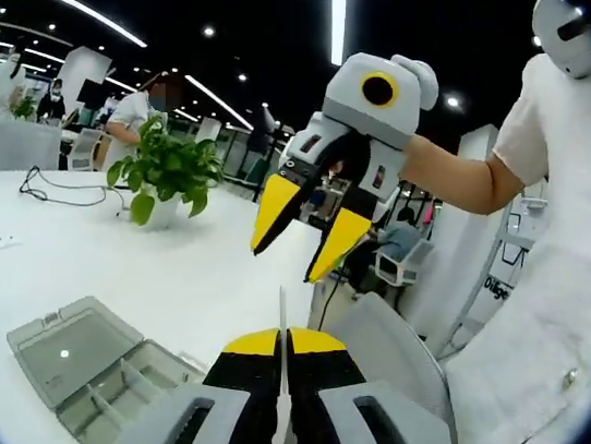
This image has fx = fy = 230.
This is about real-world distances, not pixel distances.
Kindly provide the distance between the spot at (455, 272) and the spot at (364, 284).
1.21 m
Kindly provide the distance between the spot at (232, 220) and the spot at (226, 144).
4.59 m
Kindly provide the distance between the spot at (203, 249) and the spot at (458, 270).
2.22 m
If I'm looking through this camera, how far away is the spot at (197, 332)?
0.31 m
I want the one farther from the camera, the spot at (455, 272) or the spot at (232, 220).
the spot at (455, 272)
Camera-to-spot at (226, 144) range?
5.04 m
Tell me: the spot at (364, 284) or the spot at (458, 270), which is nearer the camera?
the spot at (458, 270)
